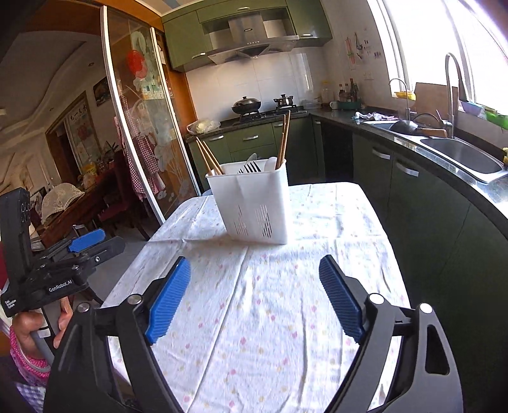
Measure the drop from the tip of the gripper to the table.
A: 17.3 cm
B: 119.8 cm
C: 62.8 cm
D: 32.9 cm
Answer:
A
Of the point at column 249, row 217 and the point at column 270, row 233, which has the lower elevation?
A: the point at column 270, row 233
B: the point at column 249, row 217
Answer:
A
